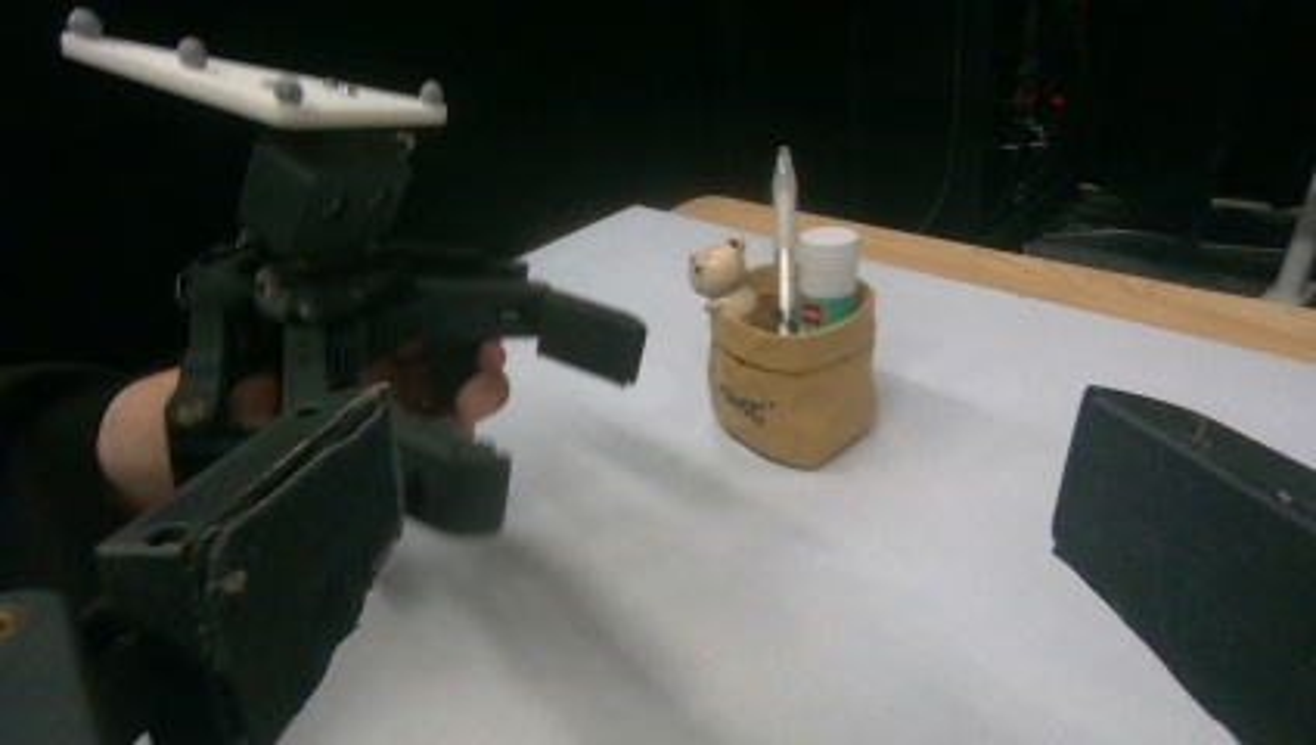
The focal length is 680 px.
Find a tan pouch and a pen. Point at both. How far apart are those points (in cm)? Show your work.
Tan pouch: pixel (793, 389), depth ≈ 30.1 cm
Pen: pixel (783, 172), depth ≈ 33.9 cm
Offset in the image plane ≈ 10.8 cm
Depth offset = 33.9 - 30.1 = 3.8 cm
Distance = √(offset in the image plane² + depth offset²) = √(10.8² + 3.8²) = 11.4 cm
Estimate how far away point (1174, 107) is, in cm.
146.0
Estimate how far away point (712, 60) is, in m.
1.463
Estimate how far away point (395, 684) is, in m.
0.263
